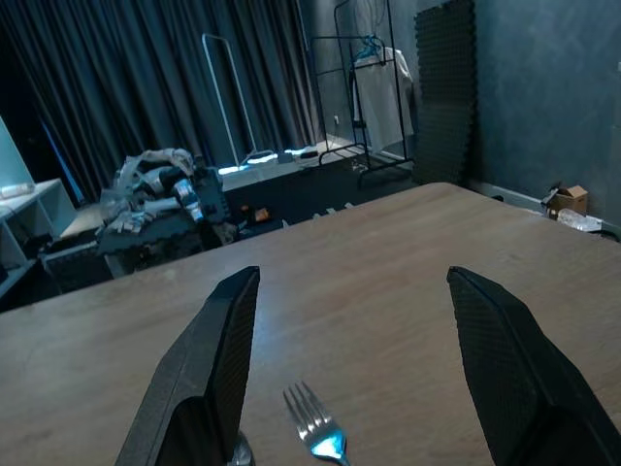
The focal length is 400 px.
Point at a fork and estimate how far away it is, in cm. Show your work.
Location: (320, 432)
Edges: (301, 439), (331, 417)
Apparent size = √((331 − 301)² + (439 − 417)²) = 37 px
Physical size ≈ 2.3 cm
Depth = focal length × physical size ÷ apparent size = 400 × 2.3 ÷ 37 = 24.9 cm
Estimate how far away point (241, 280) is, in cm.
9.5
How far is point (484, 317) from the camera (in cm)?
8.5
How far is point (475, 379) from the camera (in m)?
0.09
